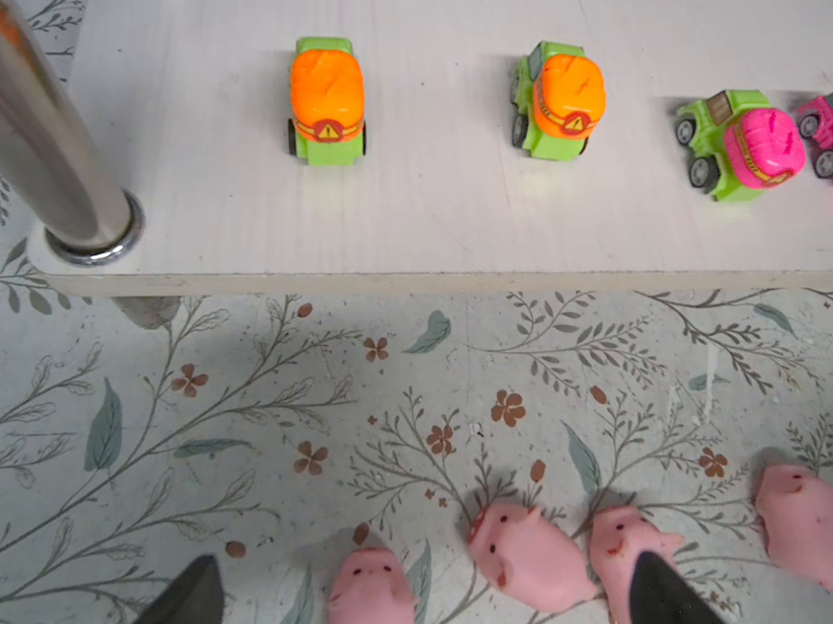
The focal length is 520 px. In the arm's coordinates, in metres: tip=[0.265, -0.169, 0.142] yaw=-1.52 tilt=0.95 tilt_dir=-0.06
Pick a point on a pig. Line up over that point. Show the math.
Pig: pixel (371, 603)
Where the gripper would land: (374, 582)
Error right in the image ≈ -0.001 m
Error up in the image ≈ -0.006 m
Image right, in the arm's axes = (cos(yaw), sin(yaw)) = (cos(-1.52), sin(-1.52)) = (0.051, -0.999)
Image up, in the arm's axes = (-sin(yaw), cos(yaw)) = (0.999, 0.051)
Move = error right × image right + error up × image up = -0.001 × (0.051, -0.999) + (-0.006) × (0.999, 0.051) = (-0.006, 0.001) m
Goal = tip + move = (0.265, -0.169) + (-0.006, 0.001) = (0.259, -0.168) m
Distance to move = √((-0.006)² + 0.001²) = 0.006 m
Lined up already (within 0.02 m)? 0.006 < 0.02, so yes
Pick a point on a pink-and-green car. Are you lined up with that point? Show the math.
Pink-and-green car: pixel (740, 138)
Where the gripper would land: (374, 582)
Error right in the image ≈ 0.140 m
Error up in the image ≈ 0.150 m
Image right, in the arm's axes = (cos(yaw), sin(yaw)) = (cos(-1.52), sin(-1.52)) = (0.051, -0.999)
Image up, in the arm's axes = (-sin(yaw), cos(yaw)) = (0.999, 0.051)
Move = error right × image right + error up × image up = 0.140 × (0.051, -0.999) + 0.150 × (0.999, 0.051) = (0.157, -0.132) m
Goal = tip + move = (0.265, -0.169) + (0.157, -0.132) = (0.422, -0.301) m
Distance to move = √(0.157² + (-0.132)²) = 0.205 m
Lined up (within 0.02 m)? 0.205 ≥ 0.02, so no
